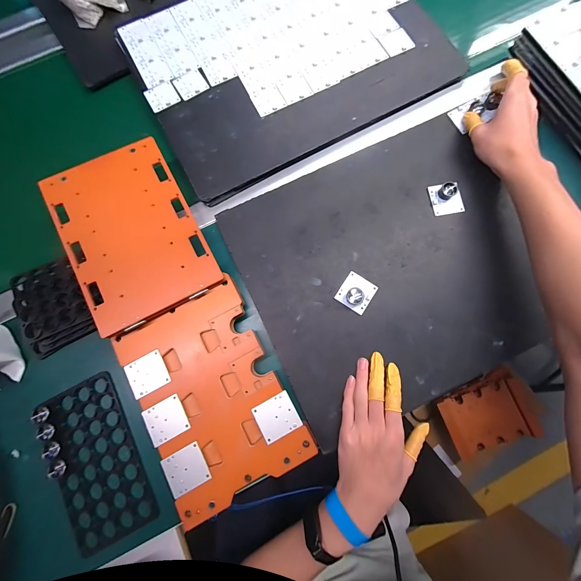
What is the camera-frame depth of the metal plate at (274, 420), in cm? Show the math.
Edges: (259, 427), (294, 407)
Physical size across the line of sight ≈ 4.9 cm
Size in pixels = √((294 − 259)² + (427 − 407)²) = 40 px
Focal length ≈ 250 px
Distance from the camera = focal length × physical size ÷ size in pixels = 250 × 4.9 ÷ 40 = 30.6 cm
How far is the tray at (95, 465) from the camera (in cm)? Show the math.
Edges: (65, 391), (120, 540)
Physical size across the line of sight ≈ 20.3 cm
Size in pixels = √((120 − 65)² + (540 − 391)²) = 159 px
Distance from the camera = focal length × physical size ÷ size in pixels = 250 × 20.3 ÷ 159 = 31.9 cm
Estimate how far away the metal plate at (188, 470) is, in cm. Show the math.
Edges: (167, 481), (205, 460)
Physical size across the line of sight ≈ 5.0 cm
Size in pixels = √((205 − 167)² + (481 − 460)²) = 43 px
Distance from the camera = focal length × physical size ÷ size in pixels = 250 × 5.0 ÷ 43 = 29.1 cm
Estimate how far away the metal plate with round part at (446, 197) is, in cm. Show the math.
Edges: (443, 183), (451, 214)
Physical size across the line of sight ≈ 4.7 cm
Size in pixels = √((451 − 443)² + (214 − 183)²) = 32 px
Distance from the camera = focal length × physical size ÷ size in pixels = 250 × 4.7 ÷ 32 = 36.7 cm
